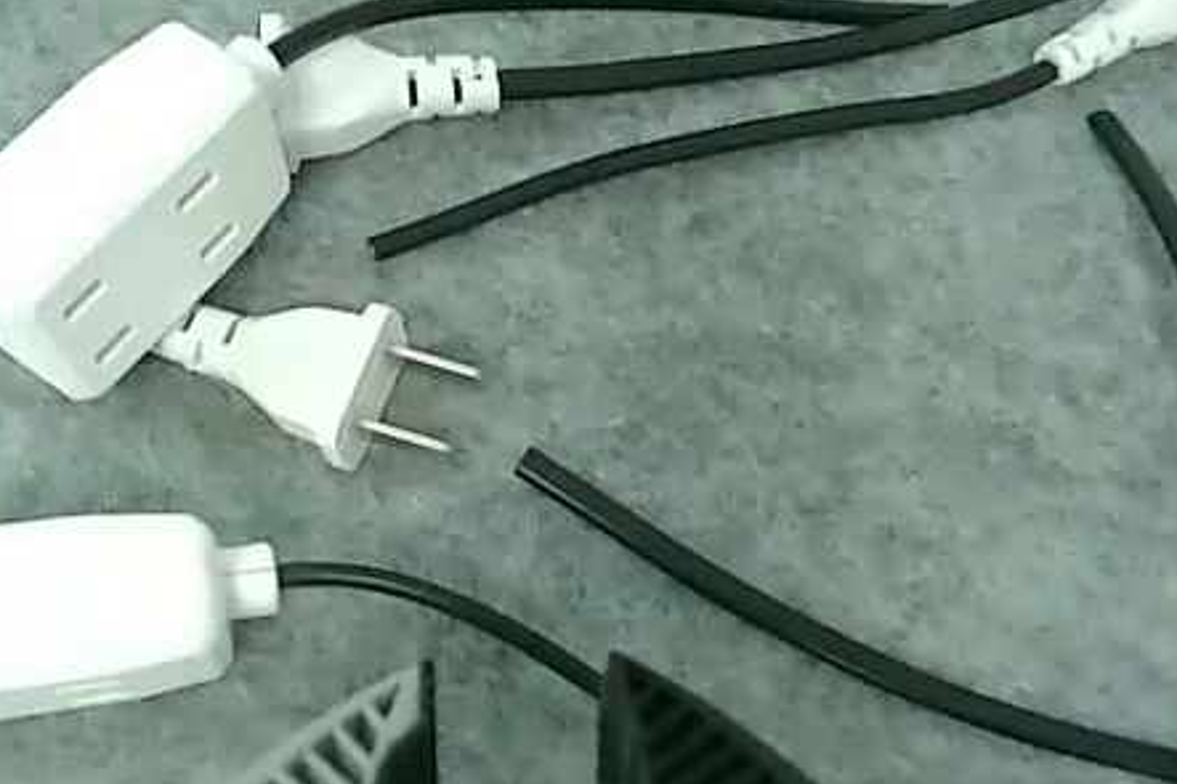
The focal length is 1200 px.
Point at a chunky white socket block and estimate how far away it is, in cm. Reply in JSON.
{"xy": [118, 203], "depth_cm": 16.4}
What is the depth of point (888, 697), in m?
0.187
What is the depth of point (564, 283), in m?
0.204
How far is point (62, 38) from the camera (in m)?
0.208
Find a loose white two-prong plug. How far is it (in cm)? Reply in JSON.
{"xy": [314, 373], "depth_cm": 18.1}
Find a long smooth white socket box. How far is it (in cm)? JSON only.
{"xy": [11, 625], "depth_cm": 15.0}
